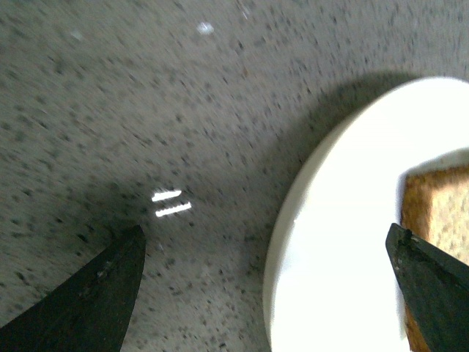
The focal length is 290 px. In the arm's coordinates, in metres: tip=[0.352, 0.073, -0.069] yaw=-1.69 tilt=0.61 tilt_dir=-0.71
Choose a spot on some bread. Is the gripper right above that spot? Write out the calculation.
Bread: pixel (435, 202)
Spot straight below the gripper: (241, 223)
Offset right in the picture ≈ 0.100 m
Offset up in the picture ≈ 0.009 m
Picture right, in the arm's axes = (cos(yaw), sin(yaw)) = (cos(-1.69), sin(-1.69)) = (-0.119, -0.993)
Picture up, in the arm's axes = (-sin(yaw), cos(yaw)) = (0.993, -0.119)
Move = offset right × picture right + offset up × picture up = 0.100 × (-0.119, -0.993) + 0.009 × (0.993, -0.119) = (-0.003, -0.100) m
New position = tip + move = (0.352, 0.073) + (-0.003, -0.100) = (0.349, -0.027) m
Length of the move = √((-0.003)² + (-0.100)²) = 0.100 m
Lined up (within 0.02 m)? 0.100 ≥ 0.02, so no
